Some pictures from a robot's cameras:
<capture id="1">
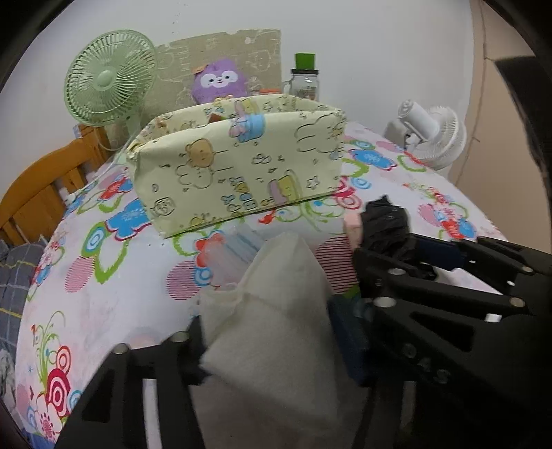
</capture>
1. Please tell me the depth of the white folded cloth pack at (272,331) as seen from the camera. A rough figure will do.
79 millimeters
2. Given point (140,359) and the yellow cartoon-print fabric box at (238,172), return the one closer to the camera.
point (140,359)
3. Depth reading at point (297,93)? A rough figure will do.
445 millimeters
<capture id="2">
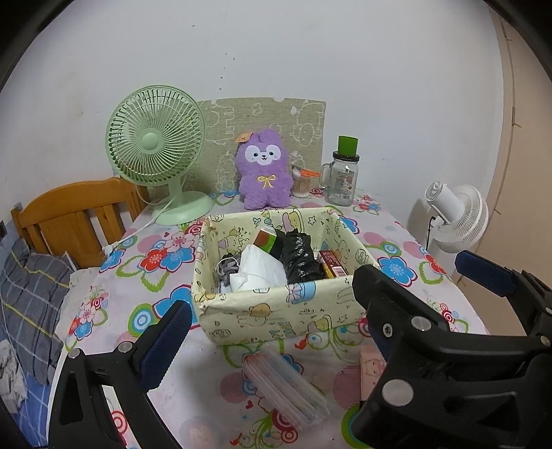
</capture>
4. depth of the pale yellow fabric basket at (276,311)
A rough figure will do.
193 millimeters
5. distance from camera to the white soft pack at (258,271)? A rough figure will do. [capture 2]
250 millimeters
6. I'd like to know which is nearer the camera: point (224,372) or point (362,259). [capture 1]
point (224,372)
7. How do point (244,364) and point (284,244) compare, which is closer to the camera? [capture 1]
point (244,364)
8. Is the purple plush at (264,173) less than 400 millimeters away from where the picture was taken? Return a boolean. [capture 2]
false
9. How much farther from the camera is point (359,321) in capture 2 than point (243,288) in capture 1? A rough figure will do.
177 millimeters
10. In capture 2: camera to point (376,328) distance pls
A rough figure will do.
70 millimeters
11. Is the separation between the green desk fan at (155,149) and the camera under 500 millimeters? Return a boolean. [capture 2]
true
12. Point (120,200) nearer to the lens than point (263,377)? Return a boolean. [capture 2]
false
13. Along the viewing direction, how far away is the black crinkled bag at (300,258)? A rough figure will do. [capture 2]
277 millimeters
